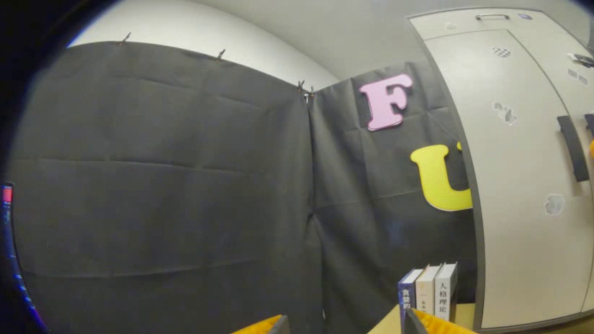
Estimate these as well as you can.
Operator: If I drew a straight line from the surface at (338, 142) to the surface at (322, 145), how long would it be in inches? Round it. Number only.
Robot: 4
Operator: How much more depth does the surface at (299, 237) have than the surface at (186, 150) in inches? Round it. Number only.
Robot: 10
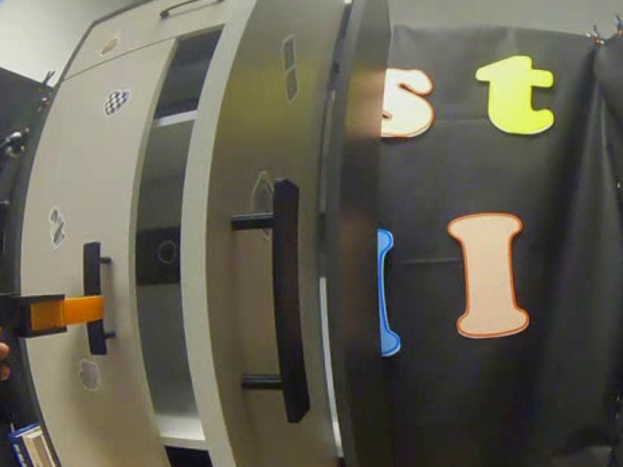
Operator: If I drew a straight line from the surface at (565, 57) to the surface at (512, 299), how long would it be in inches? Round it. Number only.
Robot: 29
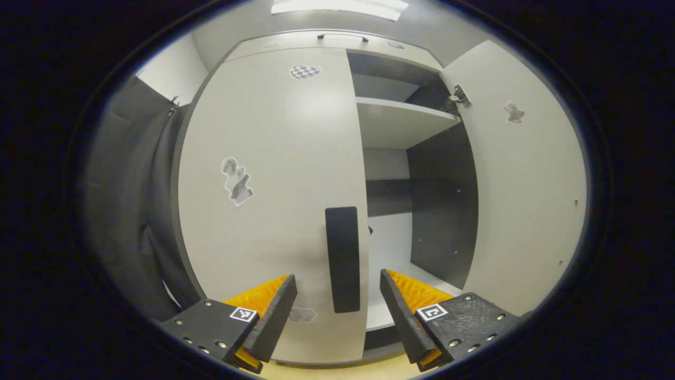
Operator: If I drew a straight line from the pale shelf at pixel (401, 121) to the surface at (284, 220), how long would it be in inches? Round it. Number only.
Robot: 12
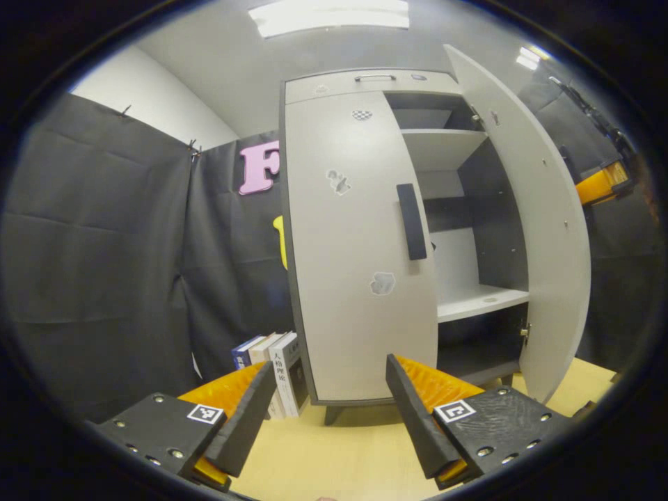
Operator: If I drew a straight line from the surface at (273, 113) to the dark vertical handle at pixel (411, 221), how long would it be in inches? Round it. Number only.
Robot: 98
